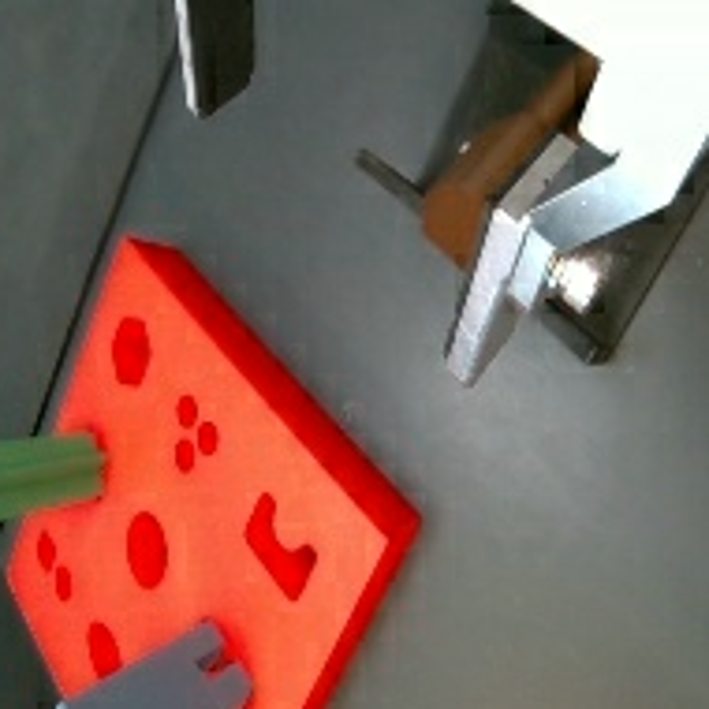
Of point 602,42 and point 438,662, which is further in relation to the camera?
point 438,662

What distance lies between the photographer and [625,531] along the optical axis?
0.953 feet

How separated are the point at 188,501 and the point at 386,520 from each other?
123 mm

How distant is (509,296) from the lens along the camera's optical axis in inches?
4.54

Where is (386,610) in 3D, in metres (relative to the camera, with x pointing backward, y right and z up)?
(-0.344, 0.017, -0.110)

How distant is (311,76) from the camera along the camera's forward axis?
368 mm

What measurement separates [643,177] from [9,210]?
456 mm

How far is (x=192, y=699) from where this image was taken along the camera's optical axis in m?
0.295

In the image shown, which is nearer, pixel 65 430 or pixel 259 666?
pixel 259 666

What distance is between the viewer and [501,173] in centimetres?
23.2

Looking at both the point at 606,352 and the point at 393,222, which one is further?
the point at 393,222

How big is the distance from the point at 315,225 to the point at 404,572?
0.540 ft

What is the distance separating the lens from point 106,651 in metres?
0.396

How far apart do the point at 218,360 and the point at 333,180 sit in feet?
0.358

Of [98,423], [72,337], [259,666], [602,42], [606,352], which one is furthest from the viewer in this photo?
[72,337]

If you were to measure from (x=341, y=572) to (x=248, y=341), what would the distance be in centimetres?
12.8

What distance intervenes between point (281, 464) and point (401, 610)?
9.4 cm

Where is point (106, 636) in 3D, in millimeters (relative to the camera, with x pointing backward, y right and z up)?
(-400, -174, -149)

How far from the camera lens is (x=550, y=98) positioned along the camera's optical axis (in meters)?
0.251

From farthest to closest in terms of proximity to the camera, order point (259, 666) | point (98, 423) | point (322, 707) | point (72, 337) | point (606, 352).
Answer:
1. point (72, 337)
2. point (98, 423)
3. point (322, 707)
4. point (259, 666)
5. point (606, 352)

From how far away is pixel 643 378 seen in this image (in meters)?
0.287

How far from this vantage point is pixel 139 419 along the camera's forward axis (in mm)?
367

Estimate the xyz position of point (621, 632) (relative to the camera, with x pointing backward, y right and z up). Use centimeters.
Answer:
(-29.1, 12.4, -9.8)
